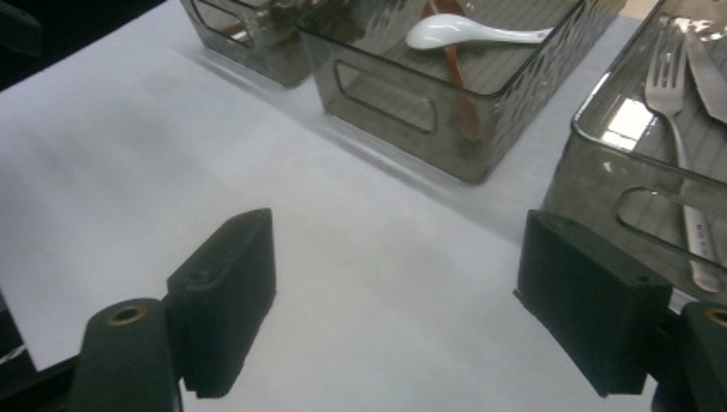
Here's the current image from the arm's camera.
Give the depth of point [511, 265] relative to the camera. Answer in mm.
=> About 217 millimeters from the camera.
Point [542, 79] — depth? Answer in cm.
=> About 23.9 centimeters from the camera.
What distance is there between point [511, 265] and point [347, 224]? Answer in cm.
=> I get 10.5 centimeters.
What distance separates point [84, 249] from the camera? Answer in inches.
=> That's 10.6 inches.
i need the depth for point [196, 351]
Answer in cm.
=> 6.6 centimeters, roughly.
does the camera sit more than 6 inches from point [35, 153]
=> yes
